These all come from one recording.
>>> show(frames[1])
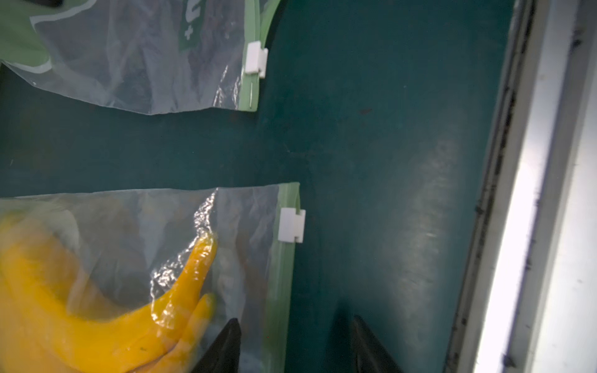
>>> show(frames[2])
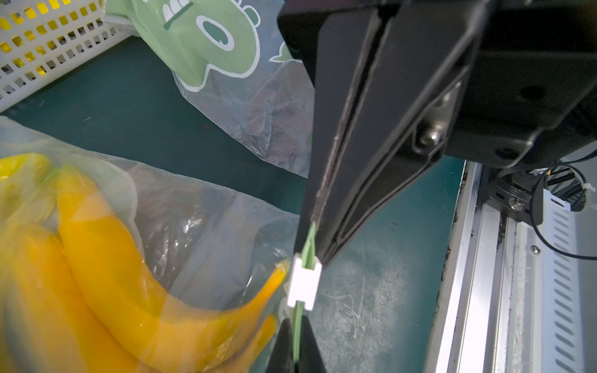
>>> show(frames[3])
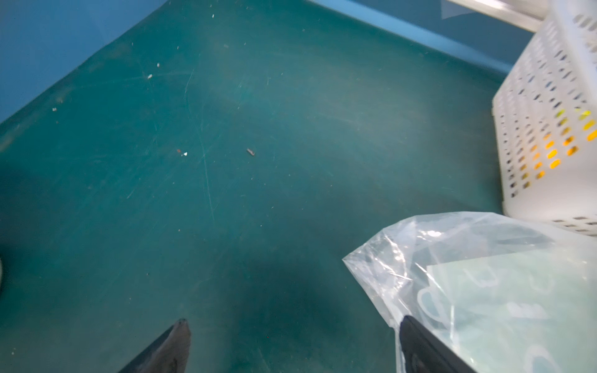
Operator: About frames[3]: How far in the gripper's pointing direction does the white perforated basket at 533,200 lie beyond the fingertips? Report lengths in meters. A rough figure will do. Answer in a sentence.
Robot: Ignoring sideways offset, the white perforated basket at 533,200 is ahead of the fingertips along the tool axis by 0.09 m.
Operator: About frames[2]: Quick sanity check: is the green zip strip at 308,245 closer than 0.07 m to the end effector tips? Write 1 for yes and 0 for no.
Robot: 1
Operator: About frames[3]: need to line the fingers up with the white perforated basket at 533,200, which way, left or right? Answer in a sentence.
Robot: With the gripper as reference, the white perforated basket at 533,200 sits to the right.
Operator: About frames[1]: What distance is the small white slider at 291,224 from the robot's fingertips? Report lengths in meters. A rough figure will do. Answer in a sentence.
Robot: From the fingertips, the distance to the small white slider at 291,224 comes to 0.04 m.
